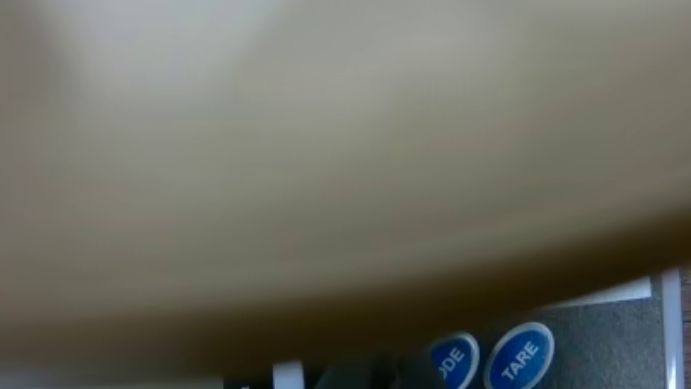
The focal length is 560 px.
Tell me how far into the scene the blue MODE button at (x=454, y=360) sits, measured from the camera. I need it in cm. 10.2
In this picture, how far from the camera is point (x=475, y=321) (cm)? 10.2
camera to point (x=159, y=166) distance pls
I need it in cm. 10.8
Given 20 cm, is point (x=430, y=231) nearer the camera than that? yes
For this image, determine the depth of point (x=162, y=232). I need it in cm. 10.7
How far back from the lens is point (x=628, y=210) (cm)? 11.7
